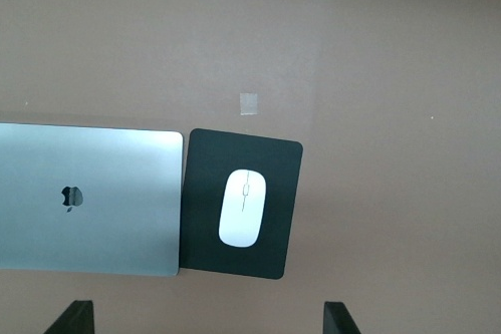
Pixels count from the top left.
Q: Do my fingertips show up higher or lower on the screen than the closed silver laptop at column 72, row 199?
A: The fingertips are lower in the image.
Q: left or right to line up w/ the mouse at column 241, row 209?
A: The mouse at column 241, row 209? right.
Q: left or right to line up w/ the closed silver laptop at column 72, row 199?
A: The closed silver laptop at column 72, row 199? left.
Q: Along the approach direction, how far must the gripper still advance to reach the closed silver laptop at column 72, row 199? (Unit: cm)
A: Close to 38.7 cm.
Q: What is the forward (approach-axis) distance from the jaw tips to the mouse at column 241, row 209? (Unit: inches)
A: Still 15.7 in.
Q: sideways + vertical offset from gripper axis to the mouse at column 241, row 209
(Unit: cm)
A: Shift 2.0 cm right and 3.9 cm down.
